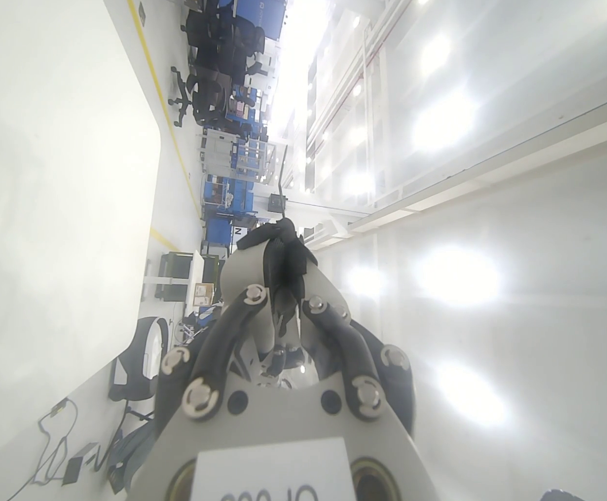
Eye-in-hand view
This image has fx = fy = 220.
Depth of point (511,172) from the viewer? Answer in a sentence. Along the camera's viewing axis, point (511,172) is 2.20 m out.
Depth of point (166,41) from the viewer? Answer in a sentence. Along the camera's viewing axis, point (166,41) is 2.29 m out.
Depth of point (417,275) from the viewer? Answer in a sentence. Along the camera's viewing axis, point (417,275) is 3.36 m out.
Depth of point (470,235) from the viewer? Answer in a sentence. Along the camera's viewing axis, point (470,235) is 2.72 m out.
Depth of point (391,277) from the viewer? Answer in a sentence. Along the camera's viewing axis, point (391,277) is 3.93 m out.
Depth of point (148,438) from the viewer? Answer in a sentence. Along the camera's viewing axis, point (148,438) is 1.44 m out.
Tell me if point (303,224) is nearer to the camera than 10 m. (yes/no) Yes.
